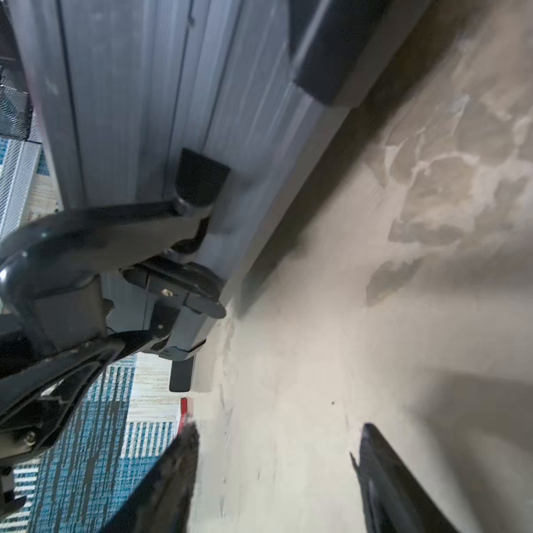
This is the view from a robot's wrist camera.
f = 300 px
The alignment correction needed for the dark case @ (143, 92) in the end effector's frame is 45 millimeters left and 91 millimeters up.
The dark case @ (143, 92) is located 112 millimeters from the end effector's fingertips.
